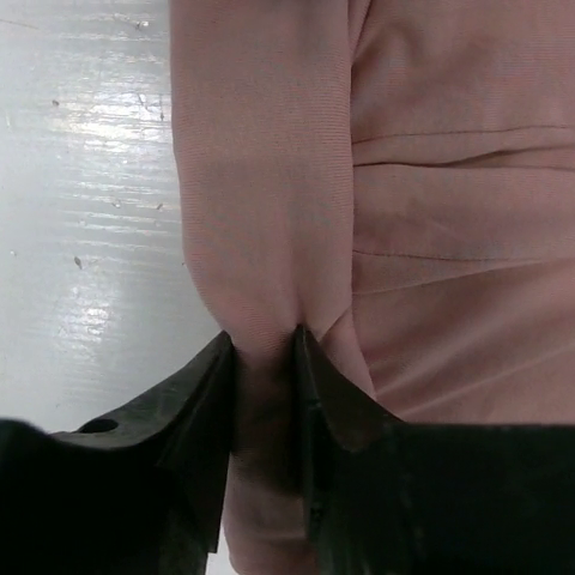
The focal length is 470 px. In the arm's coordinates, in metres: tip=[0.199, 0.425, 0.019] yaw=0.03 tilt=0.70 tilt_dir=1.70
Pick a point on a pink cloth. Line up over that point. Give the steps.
Pink cloth: at (391, 192)
Going straight down, the gripper lands at: (266, 343)
Gap right in the picture ~ 0.038 m
Gap up in the picture ~ 0.047 m
Picture right, in the arm's axes = (cos(yaw), sin(yaw)) = (cos(0.03), sin(0.03)) = (1.000, 0.030)
Picture up, in the arm's axes = (-sin(yaw), cos(yaw)) = (-0.030, 1.000)
Move = gap right * picture right + gap up * picture up = 0.038 * (1.000, 0.030) + 0.047 * (-0.030, 1.000) = (0.037, 0.048) m
Target = tip + move = (0.199, 0.425) + (0.037, 0.048) = (0.236, 0.473) m
Length of the move = sqrt(0.037**2 + 0.048**2) = 0.061 m
Already lined up (within 0.02 m)? 0.061 >= 0.02, so no
